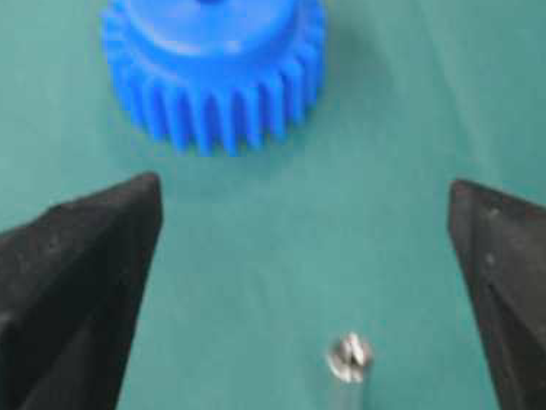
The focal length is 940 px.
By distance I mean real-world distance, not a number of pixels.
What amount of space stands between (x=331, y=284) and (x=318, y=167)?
47mm

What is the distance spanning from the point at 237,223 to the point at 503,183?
93mm

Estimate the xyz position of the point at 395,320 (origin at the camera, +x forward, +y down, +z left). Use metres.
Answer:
(0.298, 0.036, -0.039)

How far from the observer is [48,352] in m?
0.105

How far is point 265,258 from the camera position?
31.2cm

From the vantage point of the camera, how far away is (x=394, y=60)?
35.9 cm

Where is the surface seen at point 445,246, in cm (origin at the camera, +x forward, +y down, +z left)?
(31.2, 1.4, -5.7)

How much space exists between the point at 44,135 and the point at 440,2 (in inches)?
6.44

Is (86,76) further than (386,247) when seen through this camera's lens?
Yes

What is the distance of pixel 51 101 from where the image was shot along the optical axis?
35.4cm

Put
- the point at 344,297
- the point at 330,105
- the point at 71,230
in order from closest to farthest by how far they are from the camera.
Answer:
the point at 71,230 < the point at 344,297 < the point at 330,105

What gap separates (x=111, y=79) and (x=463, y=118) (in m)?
0.133

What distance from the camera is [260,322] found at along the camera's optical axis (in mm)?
300

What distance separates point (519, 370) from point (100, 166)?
0.230m

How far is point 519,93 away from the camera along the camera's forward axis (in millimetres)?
347

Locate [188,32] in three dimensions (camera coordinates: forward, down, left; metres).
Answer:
(0.311, -0.057, 0.028)

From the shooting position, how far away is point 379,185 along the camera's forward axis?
327mm

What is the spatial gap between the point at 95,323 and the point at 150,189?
1.24 inches

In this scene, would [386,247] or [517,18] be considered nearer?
[386,247]

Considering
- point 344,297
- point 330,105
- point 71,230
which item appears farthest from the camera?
point 330,105

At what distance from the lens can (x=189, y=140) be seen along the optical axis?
0.337 m

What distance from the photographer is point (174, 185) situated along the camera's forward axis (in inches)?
13.00

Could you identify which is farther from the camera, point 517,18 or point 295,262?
point 517,18
